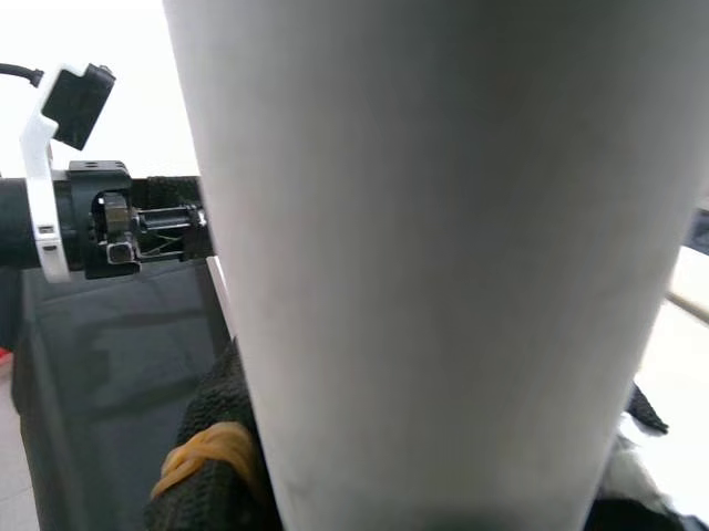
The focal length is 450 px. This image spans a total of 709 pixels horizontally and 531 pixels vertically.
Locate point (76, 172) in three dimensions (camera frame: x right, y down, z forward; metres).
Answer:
(-0.118, -0.037, 0.189)

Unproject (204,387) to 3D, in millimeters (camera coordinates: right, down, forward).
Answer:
(-23, 20, 69)

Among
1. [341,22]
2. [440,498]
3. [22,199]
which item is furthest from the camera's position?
[22,199]

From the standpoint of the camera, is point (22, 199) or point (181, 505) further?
point (22, 199)

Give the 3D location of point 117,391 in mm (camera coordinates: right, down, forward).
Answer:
(-140, 77, 263)

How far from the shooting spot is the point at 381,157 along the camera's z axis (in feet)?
0.151

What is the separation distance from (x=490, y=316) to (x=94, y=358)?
302 mm

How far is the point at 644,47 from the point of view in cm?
4.2

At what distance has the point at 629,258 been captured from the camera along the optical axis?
0.051m

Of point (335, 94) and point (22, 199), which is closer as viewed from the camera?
point (335, 94)

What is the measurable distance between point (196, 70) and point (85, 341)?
30.7cm

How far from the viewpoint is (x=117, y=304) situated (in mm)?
341

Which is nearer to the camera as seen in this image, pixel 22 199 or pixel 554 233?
pixel 554 233

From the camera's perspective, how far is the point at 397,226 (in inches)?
1.89

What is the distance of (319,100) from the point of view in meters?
0.046

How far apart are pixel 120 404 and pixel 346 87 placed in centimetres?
26.9

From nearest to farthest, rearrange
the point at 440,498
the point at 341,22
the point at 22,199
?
the point at 341,22, the point at 440,498, the point at 22,199

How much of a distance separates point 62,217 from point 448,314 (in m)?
0.192

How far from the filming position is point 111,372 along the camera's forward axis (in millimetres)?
276

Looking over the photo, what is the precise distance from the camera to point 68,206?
0.188m

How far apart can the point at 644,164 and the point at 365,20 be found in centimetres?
3.2

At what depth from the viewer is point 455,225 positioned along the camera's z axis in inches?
1.85

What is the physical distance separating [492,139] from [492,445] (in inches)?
1.56
